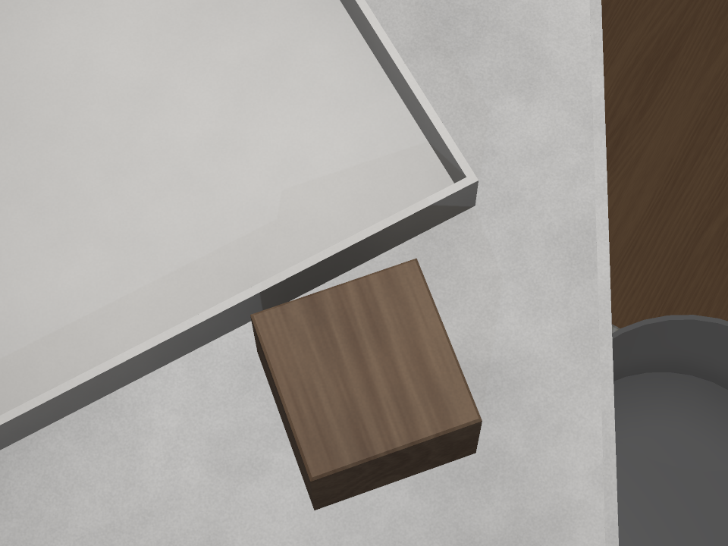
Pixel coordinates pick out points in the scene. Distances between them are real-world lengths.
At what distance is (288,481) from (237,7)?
0.16 m

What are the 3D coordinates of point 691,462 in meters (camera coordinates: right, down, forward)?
(0.203, 0.118, 1.098)

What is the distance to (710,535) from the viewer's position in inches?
42.56

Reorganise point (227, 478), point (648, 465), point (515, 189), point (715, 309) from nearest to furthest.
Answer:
1. point (227, 478)
2. point (515, 189)
3. point (648, 465)
4. point (715, 309)

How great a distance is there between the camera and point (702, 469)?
1.10 metres

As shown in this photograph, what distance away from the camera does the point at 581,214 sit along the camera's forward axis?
57.0 centimetres

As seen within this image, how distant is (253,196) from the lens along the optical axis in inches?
22.42

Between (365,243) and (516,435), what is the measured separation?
0.248 ft

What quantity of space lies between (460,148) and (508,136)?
1.6cm

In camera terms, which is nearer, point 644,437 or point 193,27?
point 193,27

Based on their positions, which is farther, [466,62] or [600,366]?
[466,62]

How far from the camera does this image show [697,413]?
1.11 m

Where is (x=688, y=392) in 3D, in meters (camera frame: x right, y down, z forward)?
(0.204, 0.075, 1.114)

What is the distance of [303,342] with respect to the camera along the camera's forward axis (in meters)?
0.52

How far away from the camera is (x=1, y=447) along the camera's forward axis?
54.1 centimetres

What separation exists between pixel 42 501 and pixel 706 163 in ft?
4.59

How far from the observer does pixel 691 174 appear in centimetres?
184.2
